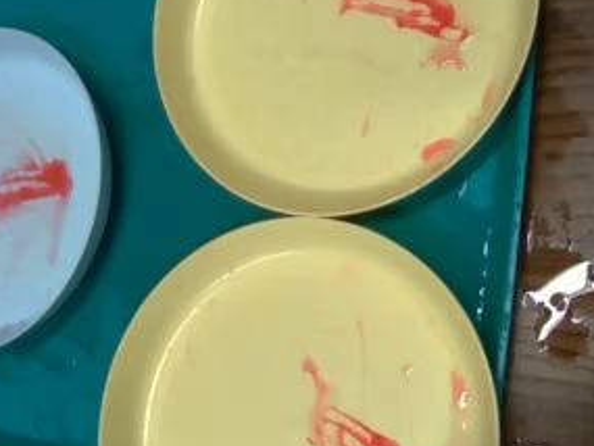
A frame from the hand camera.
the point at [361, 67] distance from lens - 32 centimetres
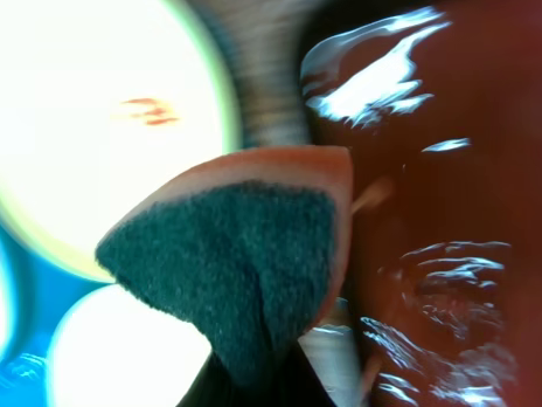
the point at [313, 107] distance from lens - 20 centimetres
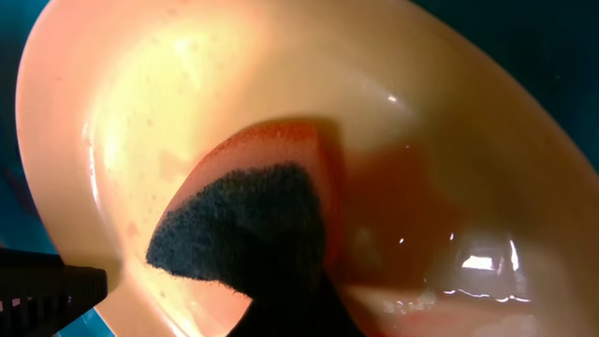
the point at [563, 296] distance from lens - 7 centimetres
